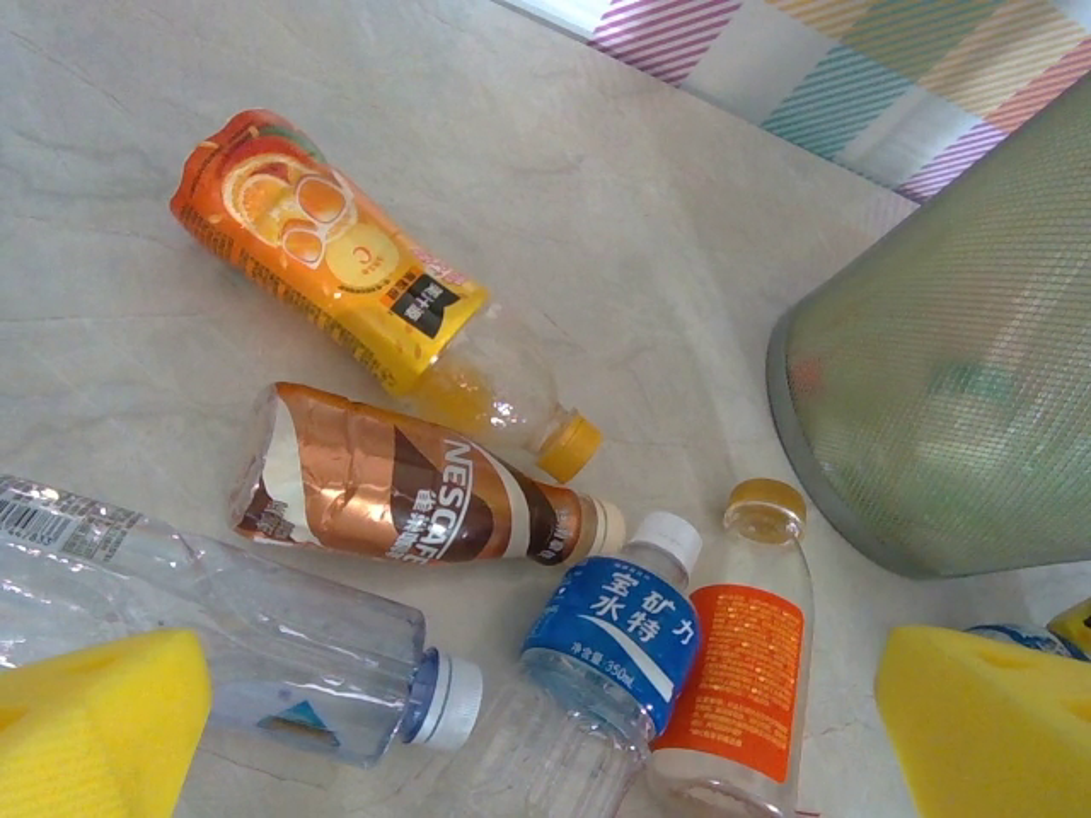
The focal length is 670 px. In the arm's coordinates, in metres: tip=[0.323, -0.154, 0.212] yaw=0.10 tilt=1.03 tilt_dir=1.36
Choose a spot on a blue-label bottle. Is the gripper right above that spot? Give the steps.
Blue-label bottle: at (606, 639)
Going straight down, the gripper lands at: (318, 724)
Error right in the picture ≈ 0.096 m
Error up in the picture ≈ 0.031 m
Picture right, in the arm's axes = (cos(yaw), sin(yaw)) = (cos(0.10), sin(0.10)) = (0.995, 0.100)
Picture up, in the arm's axes = (-sin(yaw), cos(yaw)) = (-0.100, 0.995)
Move = error right · picture right + error up · picture up = 0.096 · (0.995, 0.100) + 0.031 · (-0.100, 0.995) = (0.092, 0.040) m
New position = tip + move = (0.323, -0.154) + (0.092, 0.040) = (0.415, -0.114) m
Length of the move = √(0.092² + 0.040²) = 0.100 m
Lined up (within 0.02 m)? 0.100 ≥ 0.02, so no
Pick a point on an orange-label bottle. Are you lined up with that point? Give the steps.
Orange-label bottle: at (733, 684)
Going straight down, the gripper lands at: (318, 724)
Error right in the picture ≈ 0.159 m
Error up in the picture ≈ 0.018 m
Picture right, in the arm's axes = (cos(yaw), sin(yaw)) = (cos(0.10), sin(0.10)) = (0.995, 0.100)
Picture up, in the arm's axes = (-sin(yaw), cos(yaw)) = (-0.100, 0.995)
Move = error right · picture right + error up · picture up = 0.159 · (0.995, 0.100) + 0.018 · (-0.100, 0.995) = (0.156, 0.034) m
New position = tip + move = (0.323, -0.154) + (0.156, 0.034) = (0.479, -0.120) m
Length of the move = √(0.156² + 0.034²) = 0.160 m
Lined up (within 0.02 m)? 0.160 ≥ 0.02, so no
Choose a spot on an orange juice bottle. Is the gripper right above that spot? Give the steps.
Orange juice bottle: at (326, 256)
Going straight down, the gripper lands at: (318, 724)
Error right in the picture ≈ -0.025 m
Error up in the picture ≈ 0.167 m
Picture right, in the arm's axes = (cos(yaw), sin(yaw)) = (cos(0.10), sin(0.10)) = (0.995, 0.100)
Picture up, in the arm's axes = (-sin(yaw), cos(yaw)) = (-0.100, 0.995)
Move = error right · picture right + error up · picture up = -0.025 · (0.995, 0.100) + 0.167 · (-0.100, 0.995) = (-0.042, 0.164) m
New position = tip + move = (0.323, -0.154) + (-0.042, 0.164) = (0.281, 0.010) m
Length of the move = √((-0.042)² + 0.164²) = 0.169 m
Lined up (within 0.02 m)? 0.169 ≥ 0.02, so no
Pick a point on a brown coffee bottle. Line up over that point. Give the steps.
Brown coffee bottle: at (411, 495)
Going straight down, the gripper lands at: (318, 724)
Error right in the picture ≈ 0.018 m
Error up in the picture ≈ 0.075 m
Picture right, in the arm's axes = (cos(yaw), sin(yaw)) = (cos(0.10), sin(0.10)) = (0.995, 0.100)
Picture up, in the arm's axes = (-sin(yaw), cos(yaw)) = (-0.100, 0.995)
Move = error right · picture right + error up · picture up = 0.018 · (0.995, 0.100) + 0.075 · (-0.100, 0.995) = (0.010, 0.076) m
New position = tip + move = (0.323, -0.154) + (0.010, 0.076) = (0.333, -0.078) m
Length of the move = √(0.010² + 0.076²) = 0.077 m
Lined up already (within 0.02 m)? 0.077 ≥ 0.02, so no
